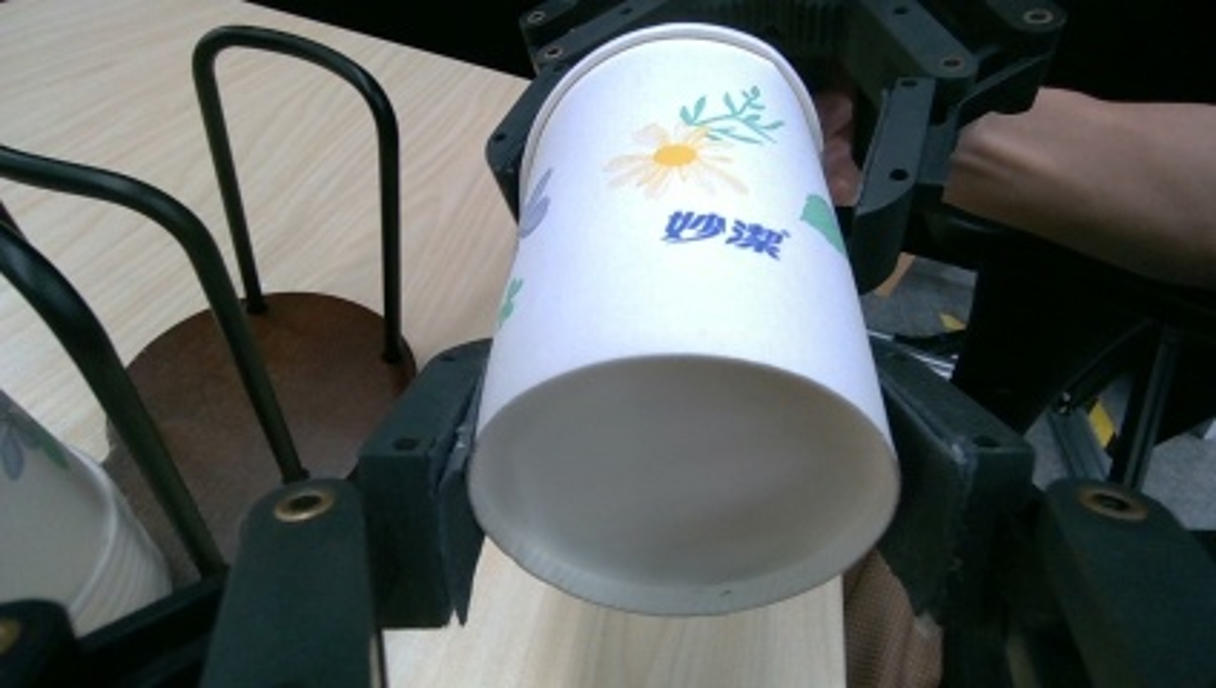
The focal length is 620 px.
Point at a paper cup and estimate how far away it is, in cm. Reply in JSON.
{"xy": [686, 474], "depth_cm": 6.8}
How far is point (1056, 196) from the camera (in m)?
0.291
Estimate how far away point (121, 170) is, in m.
0.330
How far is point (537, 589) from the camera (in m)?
0.215
